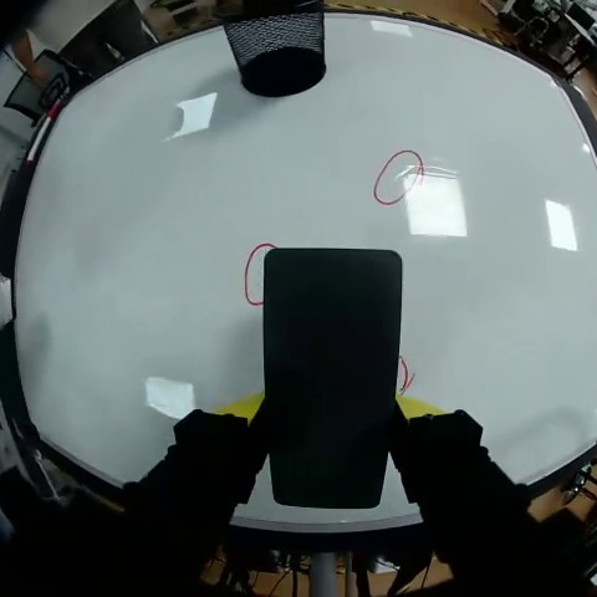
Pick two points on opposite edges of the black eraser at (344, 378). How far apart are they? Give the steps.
True size ≈ 4.6 cm
Edges: (263, 375), (395, 380)
Size in pixels = √((395 − 263)² + (380 − 375)²) = 132 px
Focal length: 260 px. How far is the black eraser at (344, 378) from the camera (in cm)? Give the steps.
Depth = focal length × true size / size in pixels = 260 × 4.6 / 132 = 9.1 cm
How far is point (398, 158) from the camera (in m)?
0.180
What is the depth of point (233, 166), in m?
0.180
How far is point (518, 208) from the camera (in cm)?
17.8
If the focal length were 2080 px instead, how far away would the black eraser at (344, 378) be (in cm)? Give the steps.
Depth = focal length × true size / size in pixels = 2080 × 4.6 / 132 = 72.5 cm
